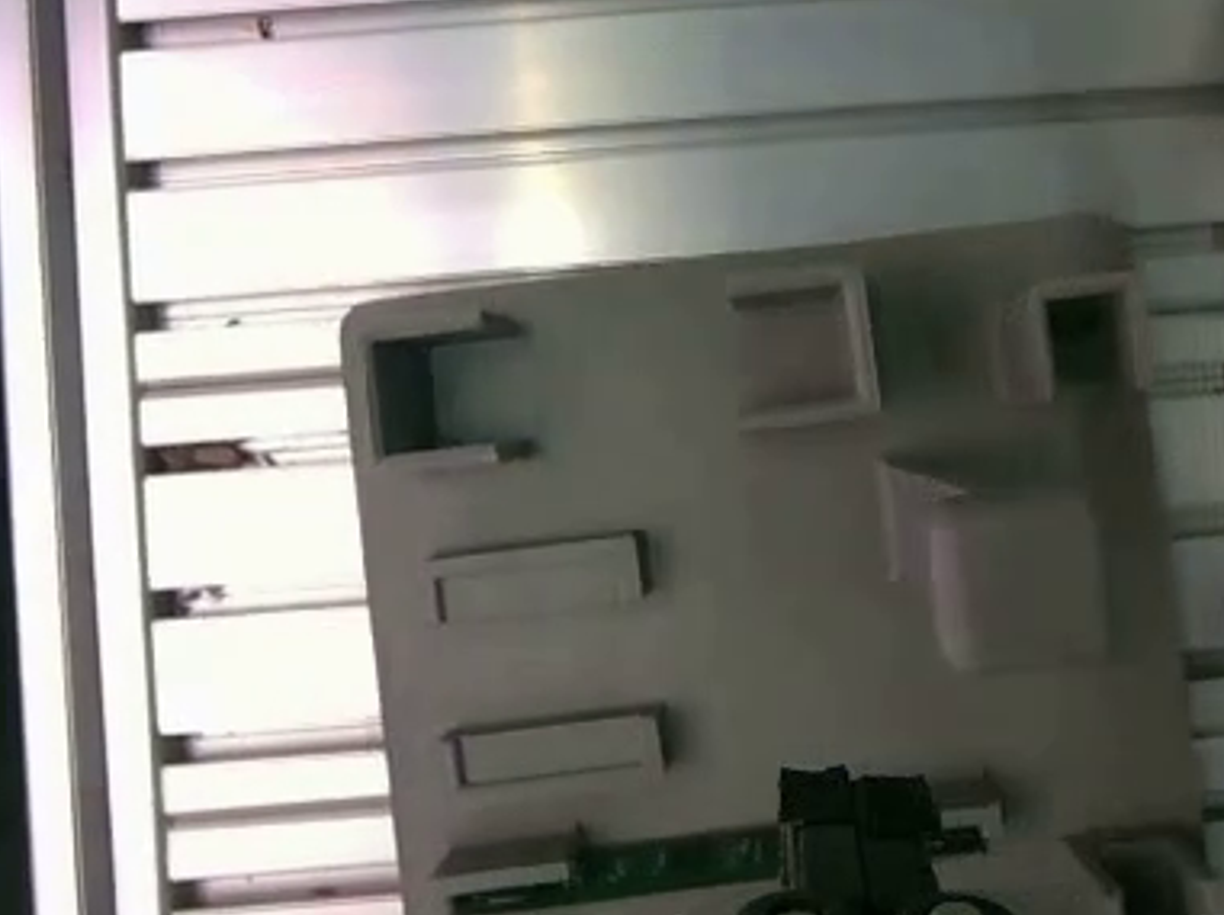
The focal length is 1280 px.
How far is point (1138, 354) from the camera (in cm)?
31.3
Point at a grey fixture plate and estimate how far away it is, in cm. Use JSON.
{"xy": [718, 425], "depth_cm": 34.4}
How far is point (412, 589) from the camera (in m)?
0.340
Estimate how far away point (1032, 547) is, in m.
0.208
